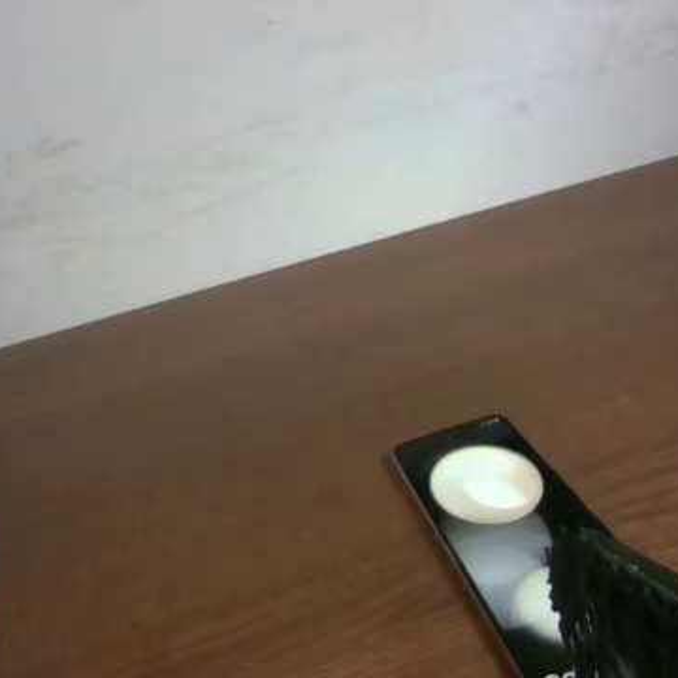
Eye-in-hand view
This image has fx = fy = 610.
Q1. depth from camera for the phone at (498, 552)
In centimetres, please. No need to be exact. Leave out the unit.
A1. 28

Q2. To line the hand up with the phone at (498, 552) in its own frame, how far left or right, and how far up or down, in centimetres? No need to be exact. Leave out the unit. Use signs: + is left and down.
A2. (-10, 14)

